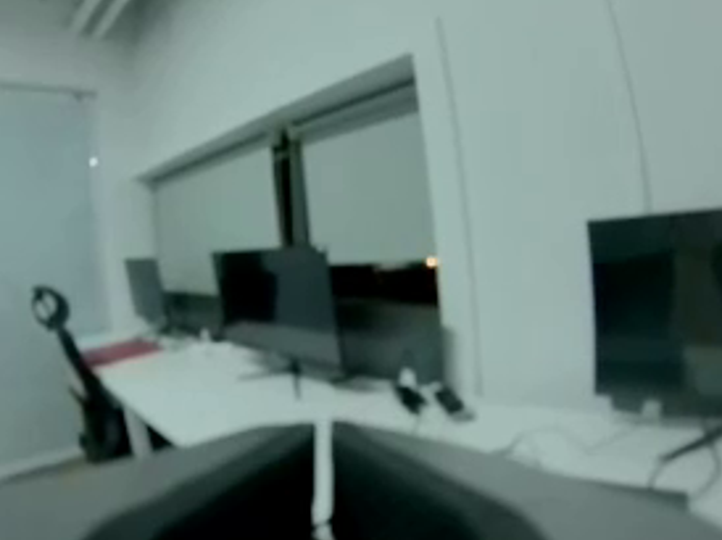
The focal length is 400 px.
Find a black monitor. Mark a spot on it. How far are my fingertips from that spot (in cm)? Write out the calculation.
Where the fingertips would meet: at (297, 418), depth ≈ 10.7 cm
Black monitor: at (277, 296), depth ≈ 122.1 cm
Ahead = object depth − fingertip depth = 122.1 − 10.7 = 111.4 cm
Right of the fingertips ≈ -13.1 cm
Down from the fingertips ≈ 14.8 cm
Straight-line distance = √(ahead² + right² + down²) = √(111.4² + (-13.1)² + 14.8²) = 113.1 cm
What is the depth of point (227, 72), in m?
1.808
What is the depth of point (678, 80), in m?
0.702
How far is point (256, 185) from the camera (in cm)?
192.2
